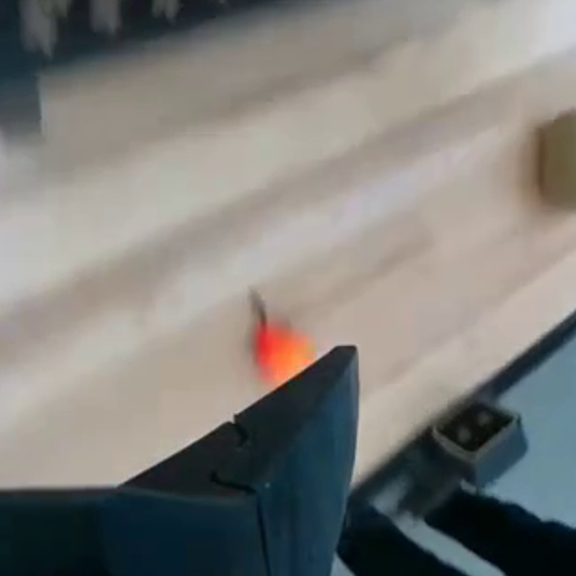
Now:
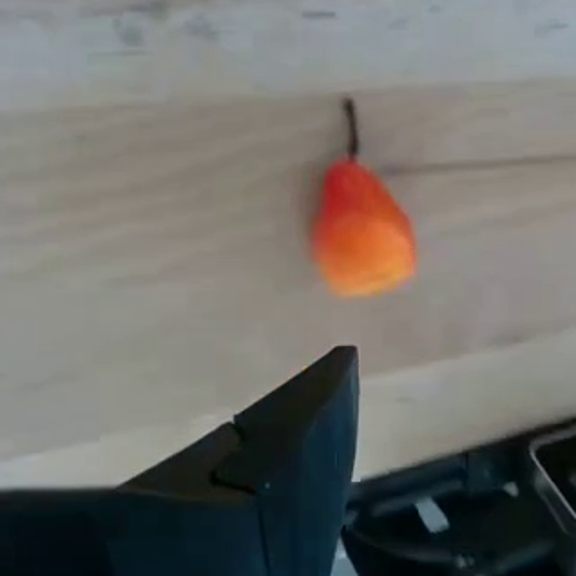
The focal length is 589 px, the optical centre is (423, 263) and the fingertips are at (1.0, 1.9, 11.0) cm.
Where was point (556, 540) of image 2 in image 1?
[463, 470]
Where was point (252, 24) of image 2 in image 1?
[195, 280]
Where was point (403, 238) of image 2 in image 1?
[306, 341]
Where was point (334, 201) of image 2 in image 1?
[264, 342]
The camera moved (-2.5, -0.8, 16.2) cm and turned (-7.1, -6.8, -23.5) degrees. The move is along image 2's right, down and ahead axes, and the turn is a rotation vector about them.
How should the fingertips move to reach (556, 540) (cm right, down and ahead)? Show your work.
Match in image 1: (463, 470)
Lens distortion: small
With the camera's turn undone = (463, 470) rotated by (7.1, 6.8, 23.5) degrees = (460, 407)
Shift in y = 407 - 540 = -133 px
Pixels from centre = 407 - 263 = 144 px
Depth = (focal length · move down - pixels from centre · move ahead) / shift = (589 · (-0.8) - 144 · 16.2) / (-133) = (-471.2 - 2332.8) / (-133) = -2804 / (-133) = 21.1 cm
Right of the camera = (x - centre x) · depth / focal length = (556 - 423) · 21.1 / 589 = 4.8 cm
Down from the camera = (y - centre y) · depth / focal length = (540 - 263) · 21.1 / 589 = 9.9 cm
From the fingertips = (right, down, depth) - fingertips = (4.8, 9.9, 21.1) - (1.0, 1.9, 11.0) = (3.8, 8.0, 10.1) cm
Would the fingertips close on that exact spot? no
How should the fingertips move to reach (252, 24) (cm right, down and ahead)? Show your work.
Match in image 1: (195, 280)
Lens distortion: small
With the camera's turn undone = (195, 280) rotated by (7.1, 6.8, 23.5) degrees = (294, 133)
Shift in y = 133 - 24 = 109 px
Pixels from centre = 133 - 263 = -130 px
Depth = (focal length · move down - pixels from centre · move ahead) / shift = (589 · (-0.8) - (-130) · 16.2) / 109 = (-471.2 - (-2106)) / 109 = 1634.8 / 109 = 15.0 cm
Right of the camera = (x - centre x) · depth / focal length = (252 - 423) · 15.0 / 589 = -4.4 cm
Down from the camera = (y - centre y) · depth / focal length = (24 - 263) · 15.0 / 589 = -6.1 cm
From the fingertips = (right, down, depth) - fingertips = (-4.4, -6.1, 15.0) - (1.0, 1.9, 11.0) = (-5.4, -8.0, 4.0) cm
Would the fingertips close on that exact spot? no
